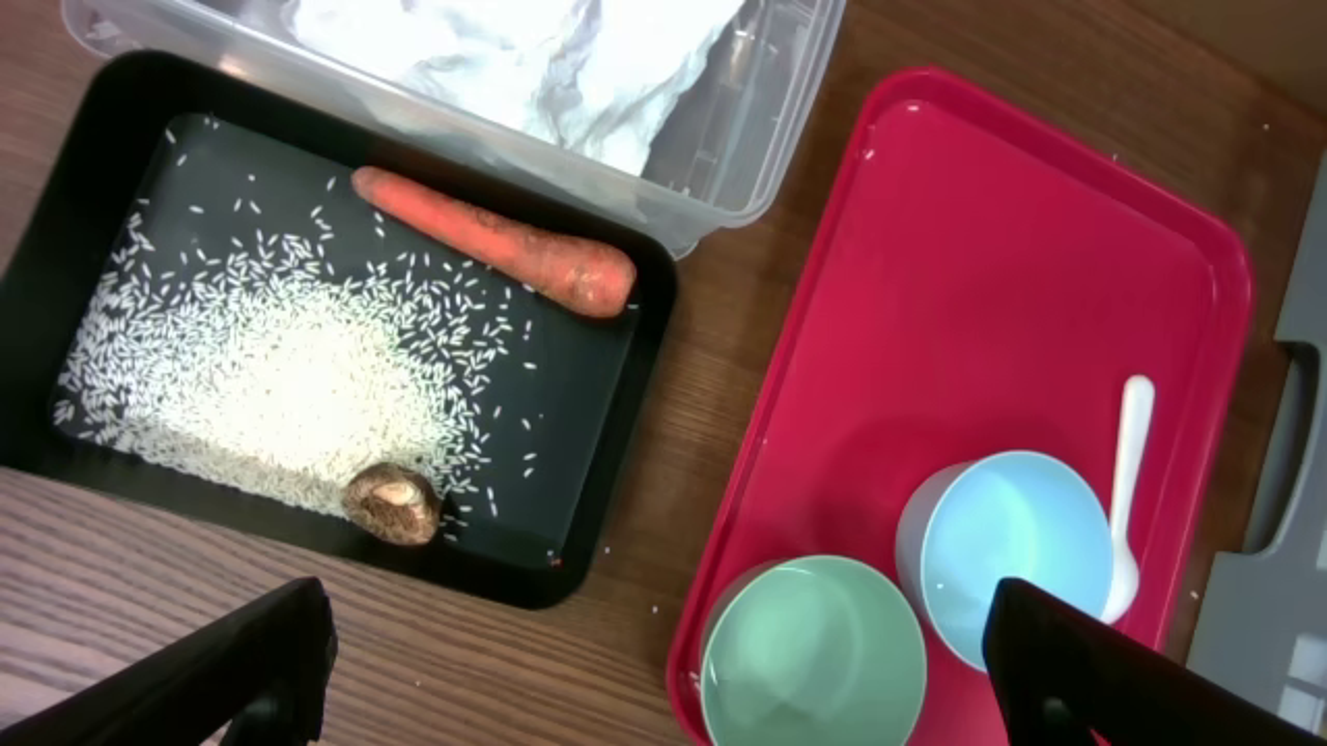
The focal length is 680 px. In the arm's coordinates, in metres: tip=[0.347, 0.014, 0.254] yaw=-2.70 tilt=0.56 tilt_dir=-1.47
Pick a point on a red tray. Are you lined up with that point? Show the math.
Red tray: pixel (1017, 278)
Spot straight below the gripper: (557, 474)
Error right in the picture ~ 0.280 m
Error up in the picture ~ 0.119 m
Picture right, in the arm's axes = (cos(yaw), sin(yaw)) = (cos(-2.70), sin(-2.70)) = (-0.904, -0.427)
Picture up, in the arm's axes = (-sin(yaw), cos(yaw)) = (0.427, -0.904)
Move = error right * picture right + error up * picture up = 0.280 * (-0.904, -0.427) + 0.119 * (0.427, -0.904) = (-0.202, -0.227) m
Target = tip + move = (0.347, 0.014) + (-0.202, -0.227) = (0.145, -0.213) m
Length of the move = sqrt((-0.202)**2 + (-0.227)**2) = 0.304 m
Lined up (within 0.02 m)? 0.304 >= 0.02, so no
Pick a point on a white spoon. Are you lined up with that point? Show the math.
White spoon: pixel (1141, 392)
Spot straight below the gripper: (557, 474)
Error right in the picture ~ 0.366 m
Error up in the picture ~ 0.048 m
Picture right, in the arm's axes = (cos(yaw), sin(yaw)) = (cos(-2.70), sin(-2.70)) = (-0.904, -0.427)
Picture up, in the arm's axes = (-sin(yaw), cos(yaw)) = (0.427, -0.904)
Move = error right * picture right + error up * picture up = 0.366 * (-0.904, -0.427) + 0.048 * (0.427, -0.904) = (-0.310, -0.200) m
Target = tip + move = (0.347, 0.014) + (-0.310, -0.200) = (0.037, -0.186) m
Length of the move = sqrt((-0.310)**2 + (-0.200)**2) = 0.369 m
Lined up (within 0.02 m)? 0.369 >= 0.02, so no
